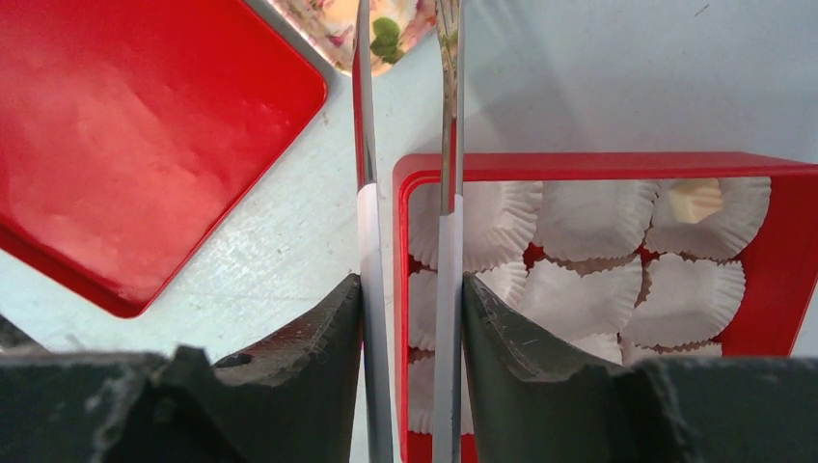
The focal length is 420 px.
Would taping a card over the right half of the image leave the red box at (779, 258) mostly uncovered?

no

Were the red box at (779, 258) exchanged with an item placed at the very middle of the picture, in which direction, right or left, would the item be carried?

right

